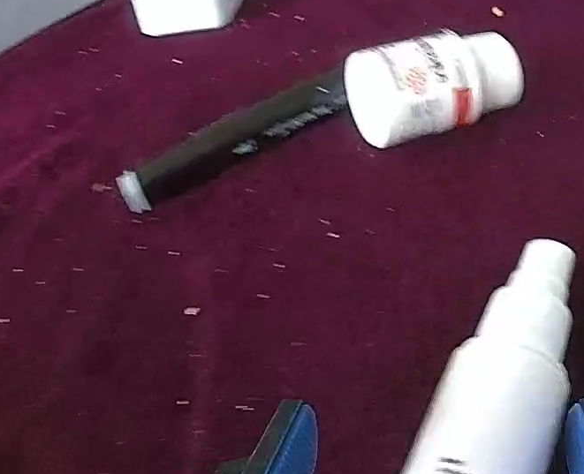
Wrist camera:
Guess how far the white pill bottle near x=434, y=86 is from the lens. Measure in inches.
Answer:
Around 6.5 inches.
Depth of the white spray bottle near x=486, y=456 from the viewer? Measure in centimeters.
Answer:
Around 9.5 centimeters.
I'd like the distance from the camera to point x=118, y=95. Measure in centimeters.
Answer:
Around 23.6 centimeters.
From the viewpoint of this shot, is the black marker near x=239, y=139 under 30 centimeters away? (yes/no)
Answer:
Yes.
